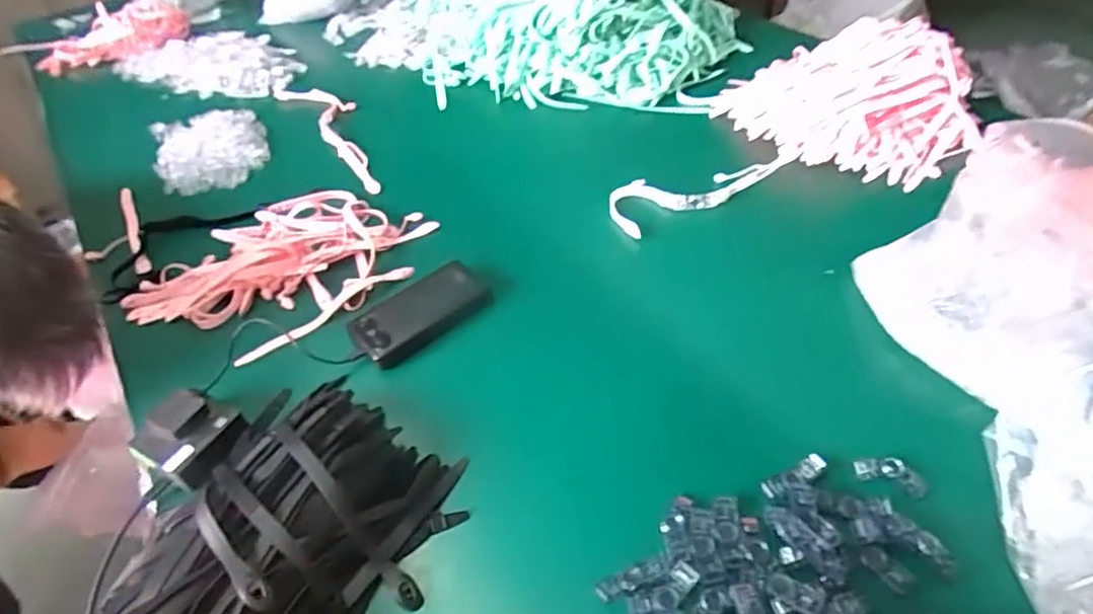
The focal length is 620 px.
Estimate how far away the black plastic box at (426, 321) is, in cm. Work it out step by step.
Endpoints: (361, 351), (476, 274)
True span ≈ 15.5 cm
Apparent span = √((476 − 361)² + (351 − 274)²) = 138 px
Distance = focal length × true span / apparent span = 620 × 15.5 / 138 = 69.6 cm
